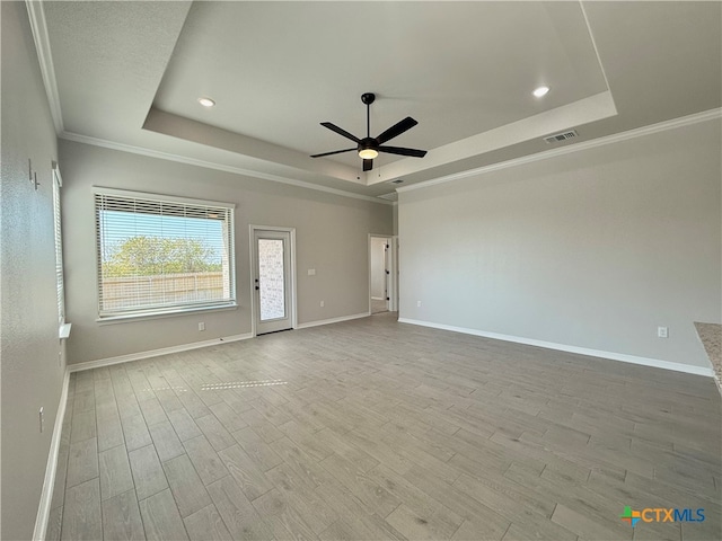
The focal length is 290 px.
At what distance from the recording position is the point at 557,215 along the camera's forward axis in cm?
452

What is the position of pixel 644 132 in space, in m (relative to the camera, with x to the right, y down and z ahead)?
(3.65, -1.78, 3.77)

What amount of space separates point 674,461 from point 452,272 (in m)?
4.02

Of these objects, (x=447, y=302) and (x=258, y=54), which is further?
(x=447, y=302)

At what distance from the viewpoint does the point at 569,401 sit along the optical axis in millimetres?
2918

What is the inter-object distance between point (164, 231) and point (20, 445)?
12.0 ft

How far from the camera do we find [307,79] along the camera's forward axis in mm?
3072

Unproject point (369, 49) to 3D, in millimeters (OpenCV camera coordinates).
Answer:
(76, -1999, 2641)

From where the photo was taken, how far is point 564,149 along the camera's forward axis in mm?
4352

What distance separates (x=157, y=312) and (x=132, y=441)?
8.02 feet

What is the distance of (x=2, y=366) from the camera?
3.79 ft

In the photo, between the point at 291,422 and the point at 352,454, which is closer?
the point at 352,454

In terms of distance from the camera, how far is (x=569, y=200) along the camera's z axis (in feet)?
14.5

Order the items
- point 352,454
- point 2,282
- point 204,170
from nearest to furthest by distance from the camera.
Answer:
point 2,282, point 352,454, point 204,170

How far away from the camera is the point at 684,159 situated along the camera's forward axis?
357 cm

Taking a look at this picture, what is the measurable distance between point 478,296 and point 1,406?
18.4 ft

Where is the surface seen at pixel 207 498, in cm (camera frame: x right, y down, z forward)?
(-93, 137, 176)

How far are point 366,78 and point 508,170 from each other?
3.18m

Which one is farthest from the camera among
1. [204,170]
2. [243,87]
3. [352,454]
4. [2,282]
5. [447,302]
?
[447,302]

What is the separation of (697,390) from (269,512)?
14.3 ft

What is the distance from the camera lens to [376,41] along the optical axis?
2.55 m

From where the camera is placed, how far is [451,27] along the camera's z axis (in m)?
2.41

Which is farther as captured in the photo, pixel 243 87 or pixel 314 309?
pixel 314 309
